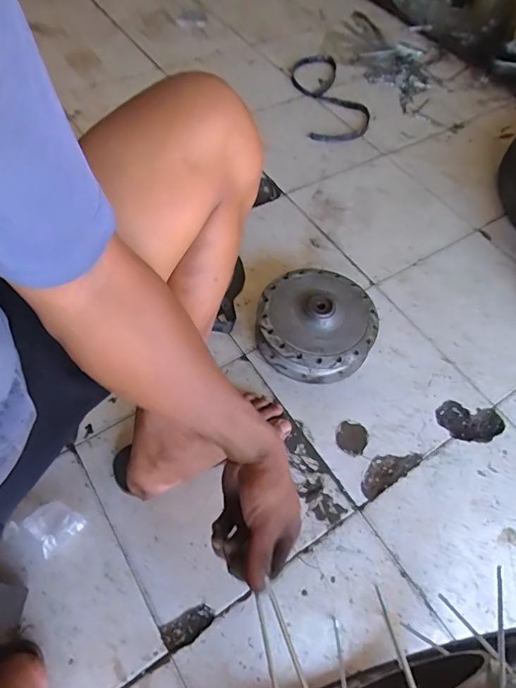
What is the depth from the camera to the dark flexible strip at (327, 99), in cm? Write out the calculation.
Opposite edges: (317, 55), (344, 141)
Physical size across the view: about 23.8 cm
Size in the image = sqrt((344 - 317)^2 + (141 - 55)^2) = 90 px
Focal length: about 440 px
Distance = focal length * physical size / size in the image = 440 * 23.8 / 90 = 116.4 cm
